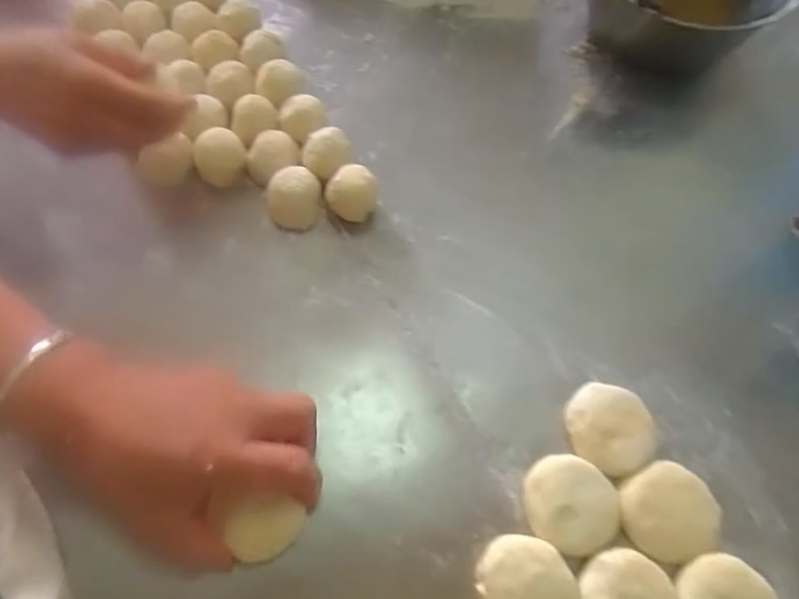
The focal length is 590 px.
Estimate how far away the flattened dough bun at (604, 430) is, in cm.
39.9
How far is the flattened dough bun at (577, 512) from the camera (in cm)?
37.7
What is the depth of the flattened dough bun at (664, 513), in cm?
37.5
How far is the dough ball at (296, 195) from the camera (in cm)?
47.9
